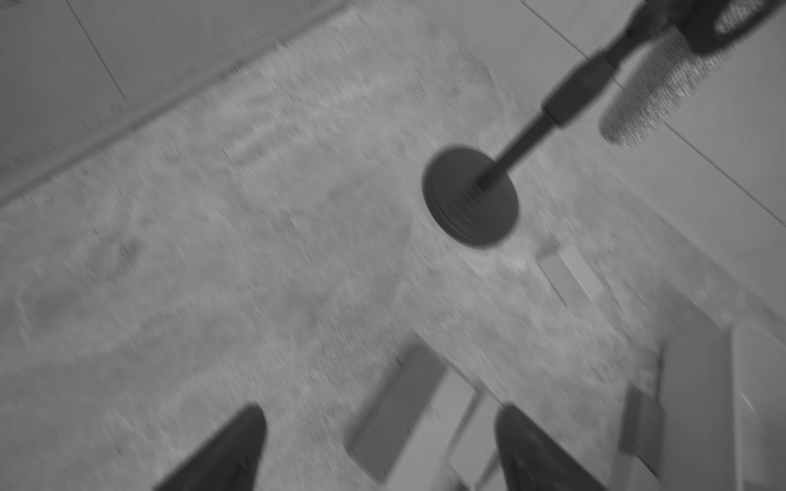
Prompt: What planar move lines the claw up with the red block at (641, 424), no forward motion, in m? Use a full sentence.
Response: Aiming the tool tip at the red block at (641, 424) without moving forward requires 0.239 meters right and 0.155 meters down.

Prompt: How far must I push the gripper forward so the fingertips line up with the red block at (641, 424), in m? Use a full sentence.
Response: The approach-axis offset between the TCP and the red block at (641, 424) is 0.097 meters.

